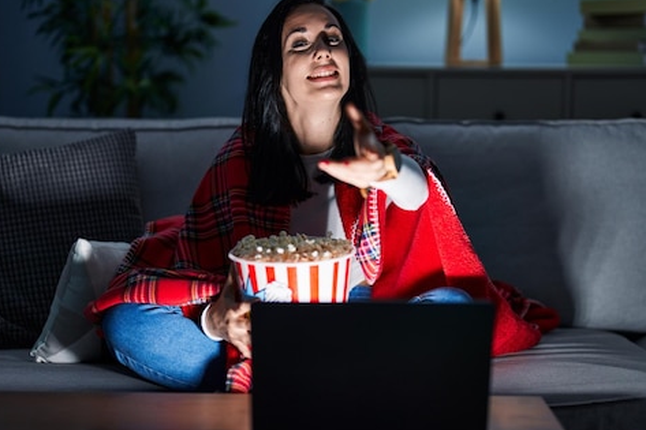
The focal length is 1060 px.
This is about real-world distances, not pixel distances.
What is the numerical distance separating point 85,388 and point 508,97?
246 centimetres

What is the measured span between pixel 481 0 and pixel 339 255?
3.15 meters

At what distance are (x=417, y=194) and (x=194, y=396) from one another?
43cm

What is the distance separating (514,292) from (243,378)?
739 mm

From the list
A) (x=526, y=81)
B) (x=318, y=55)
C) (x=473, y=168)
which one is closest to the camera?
(x=318, y=55)

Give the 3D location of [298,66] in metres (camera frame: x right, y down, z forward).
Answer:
(-0.04, -0.25, 1.80)

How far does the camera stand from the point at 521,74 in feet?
12.6

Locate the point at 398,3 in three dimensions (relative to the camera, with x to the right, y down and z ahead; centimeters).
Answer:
(30, -85, 430)

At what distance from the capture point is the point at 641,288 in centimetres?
218

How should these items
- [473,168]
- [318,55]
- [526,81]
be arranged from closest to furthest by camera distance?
[318,55] < [473,168] < [526,81]

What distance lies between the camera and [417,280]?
1895mm

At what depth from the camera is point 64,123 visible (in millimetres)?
2369

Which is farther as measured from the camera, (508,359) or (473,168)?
(473,168)

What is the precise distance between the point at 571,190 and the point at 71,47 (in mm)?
2276

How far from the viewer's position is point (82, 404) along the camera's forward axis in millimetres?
1392

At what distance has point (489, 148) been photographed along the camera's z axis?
229 cm

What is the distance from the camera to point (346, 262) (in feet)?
4.54

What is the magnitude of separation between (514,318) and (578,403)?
272 millimetres

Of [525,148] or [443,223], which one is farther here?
[525,148]

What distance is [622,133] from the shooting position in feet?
7.47

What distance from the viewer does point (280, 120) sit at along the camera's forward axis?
1.88 meters

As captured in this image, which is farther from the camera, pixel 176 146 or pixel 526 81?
pixel 526 81

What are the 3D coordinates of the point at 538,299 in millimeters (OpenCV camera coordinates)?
(443, 174, 2185)
